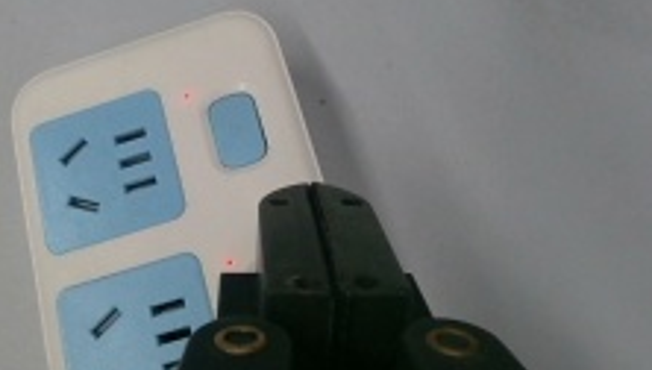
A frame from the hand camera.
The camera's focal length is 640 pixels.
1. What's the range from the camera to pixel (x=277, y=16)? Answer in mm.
189 millimetres
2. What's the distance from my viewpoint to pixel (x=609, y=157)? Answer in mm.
171 millimetres
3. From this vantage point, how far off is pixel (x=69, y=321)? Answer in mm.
136 millimetres
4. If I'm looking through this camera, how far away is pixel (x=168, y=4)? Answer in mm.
193 millimetres
